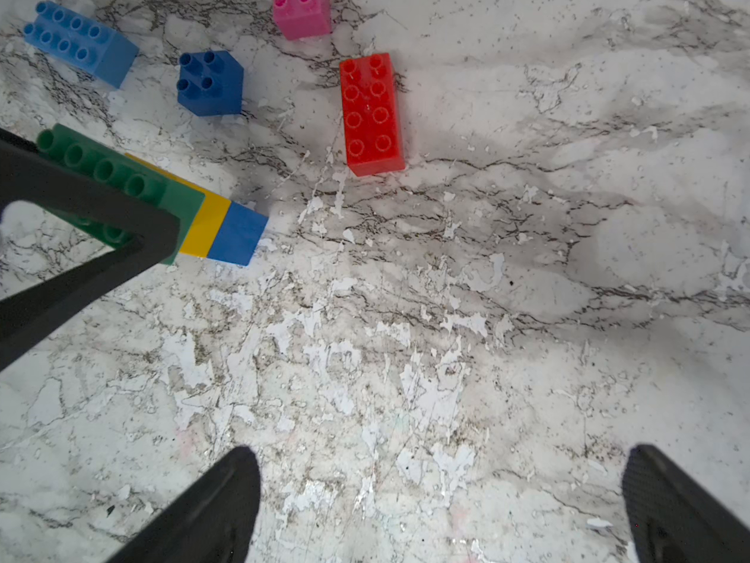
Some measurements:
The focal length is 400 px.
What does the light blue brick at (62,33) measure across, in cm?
3 centimetres

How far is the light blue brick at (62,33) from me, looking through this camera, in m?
0.27 metres

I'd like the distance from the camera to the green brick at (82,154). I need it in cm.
15 centimetres

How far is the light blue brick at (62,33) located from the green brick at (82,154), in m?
0.20 metres

